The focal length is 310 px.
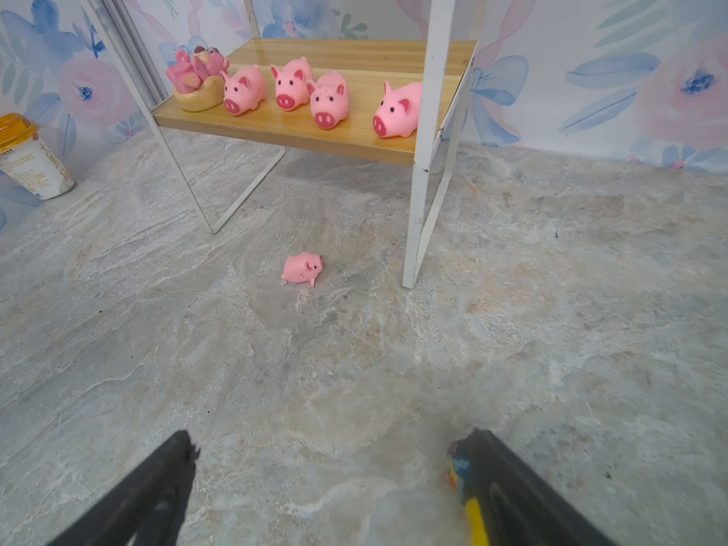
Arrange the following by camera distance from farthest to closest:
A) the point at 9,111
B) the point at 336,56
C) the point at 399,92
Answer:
1. the point at 9,111
2. the point at 336,56
3. the point at 399,92

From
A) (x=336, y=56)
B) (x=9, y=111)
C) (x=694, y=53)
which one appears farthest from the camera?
(x=9, y=111)

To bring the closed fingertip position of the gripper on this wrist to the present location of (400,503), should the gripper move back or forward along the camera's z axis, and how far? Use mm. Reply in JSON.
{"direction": "forward", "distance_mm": 142}

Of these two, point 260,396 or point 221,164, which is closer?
point 260,396

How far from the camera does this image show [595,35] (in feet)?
1.324

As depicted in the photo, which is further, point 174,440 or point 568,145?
point 568,145

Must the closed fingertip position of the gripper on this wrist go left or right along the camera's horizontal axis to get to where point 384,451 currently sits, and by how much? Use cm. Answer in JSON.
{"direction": "right", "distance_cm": 2.4}

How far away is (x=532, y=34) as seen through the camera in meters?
0.419

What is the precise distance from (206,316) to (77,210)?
1.186 feet

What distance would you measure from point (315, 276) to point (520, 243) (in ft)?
0.812

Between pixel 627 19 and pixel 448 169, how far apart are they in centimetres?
24.1

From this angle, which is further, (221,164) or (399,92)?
(221,164)

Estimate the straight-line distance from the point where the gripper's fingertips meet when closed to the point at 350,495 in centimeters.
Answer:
18.4

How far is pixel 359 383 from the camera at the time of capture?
0.954 ft

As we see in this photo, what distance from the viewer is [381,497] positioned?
0.786ft

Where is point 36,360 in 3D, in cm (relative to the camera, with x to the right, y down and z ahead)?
(-37.6, 9.3, 31.5)

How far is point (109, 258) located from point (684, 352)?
2.163 ft

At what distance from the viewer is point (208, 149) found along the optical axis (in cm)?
55.5

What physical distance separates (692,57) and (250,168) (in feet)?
1.934

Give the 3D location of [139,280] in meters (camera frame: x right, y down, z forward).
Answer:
(-0.298, 0.008, 0.378)

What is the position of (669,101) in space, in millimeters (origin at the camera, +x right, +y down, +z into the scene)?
(384, -203, 427)

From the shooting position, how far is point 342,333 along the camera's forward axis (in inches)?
12.71

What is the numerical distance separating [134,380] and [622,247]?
1.803 ft

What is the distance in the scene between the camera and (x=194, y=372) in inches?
11.86

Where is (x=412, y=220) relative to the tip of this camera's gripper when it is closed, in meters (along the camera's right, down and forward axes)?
(0.049, -0.093, 0.173)

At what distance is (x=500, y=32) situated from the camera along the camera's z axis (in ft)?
1.405

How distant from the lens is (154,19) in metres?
0.569
